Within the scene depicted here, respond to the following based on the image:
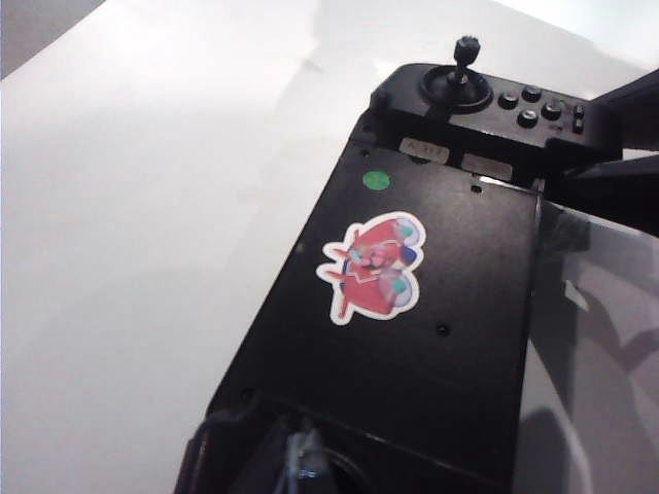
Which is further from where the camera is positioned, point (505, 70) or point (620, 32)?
point (620, 32)

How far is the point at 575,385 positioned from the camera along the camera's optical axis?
18.3 centimetres

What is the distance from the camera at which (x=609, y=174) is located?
0.17 meters

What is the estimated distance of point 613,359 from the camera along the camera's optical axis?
0.19 metres

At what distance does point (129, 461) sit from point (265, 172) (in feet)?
0.40

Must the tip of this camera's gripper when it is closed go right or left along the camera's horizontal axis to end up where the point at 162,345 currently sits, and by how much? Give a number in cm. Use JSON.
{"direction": "left", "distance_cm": 4.9}

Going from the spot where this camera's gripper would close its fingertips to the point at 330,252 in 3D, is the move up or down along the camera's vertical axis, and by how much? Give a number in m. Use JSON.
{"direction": "up", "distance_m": 0.036}

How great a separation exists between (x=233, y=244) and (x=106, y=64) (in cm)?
11.6

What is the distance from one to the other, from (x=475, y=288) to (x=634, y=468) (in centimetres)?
9.4

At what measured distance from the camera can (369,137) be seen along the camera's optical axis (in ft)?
0.64

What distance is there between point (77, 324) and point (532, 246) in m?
0.16

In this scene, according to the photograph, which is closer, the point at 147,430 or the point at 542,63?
the point at 147,430

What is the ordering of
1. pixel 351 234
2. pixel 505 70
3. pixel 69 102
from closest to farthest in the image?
pixel 351 234 < pixel 69 102 < pixel 505 70

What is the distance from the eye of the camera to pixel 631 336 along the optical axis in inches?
8.02

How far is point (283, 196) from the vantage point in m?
0.20

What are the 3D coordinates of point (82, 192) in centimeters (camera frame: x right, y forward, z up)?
(-9.7, 17.9, 2.1)

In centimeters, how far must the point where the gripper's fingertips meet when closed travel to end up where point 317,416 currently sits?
2.3

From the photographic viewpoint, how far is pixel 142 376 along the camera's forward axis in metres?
0.15

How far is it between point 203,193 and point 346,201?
63 millimetres

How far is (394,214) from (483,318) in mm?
49

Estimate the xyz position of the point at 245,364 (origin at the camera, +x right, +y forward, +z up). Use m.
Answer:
(-0.025, 0.127, -0.032)

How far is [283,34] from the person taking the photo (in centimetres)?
26.8

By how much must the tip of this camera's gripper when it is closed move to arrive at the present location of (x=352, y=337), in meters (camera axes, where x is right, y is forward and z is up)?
(0.013, 0.039, 0.013)

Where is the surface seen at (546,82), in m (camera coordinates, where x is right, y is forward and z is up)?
(0.136, 0.307, 0.108)

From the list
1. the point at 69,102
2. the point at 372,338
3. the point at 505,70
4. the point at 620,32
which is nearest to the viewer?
the point at 372,338

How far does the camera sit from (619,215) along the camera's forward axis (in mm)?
184
